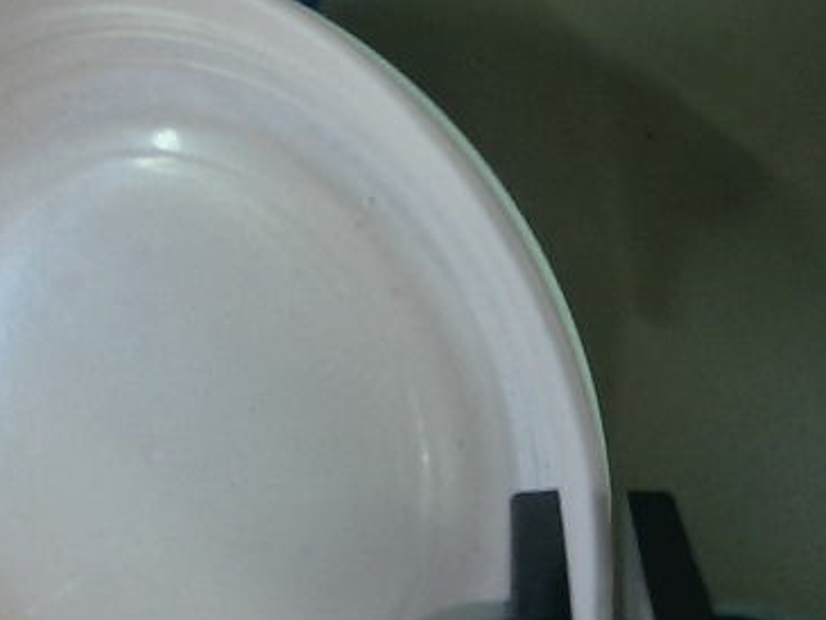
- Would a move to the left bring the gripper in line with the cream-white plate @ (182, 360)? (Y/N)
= Y
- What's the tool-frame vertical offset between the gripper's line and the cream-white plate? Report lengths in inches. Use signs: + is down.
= -0.6
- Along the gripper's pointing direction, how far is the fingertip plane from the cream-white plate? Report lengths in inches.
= 2.1
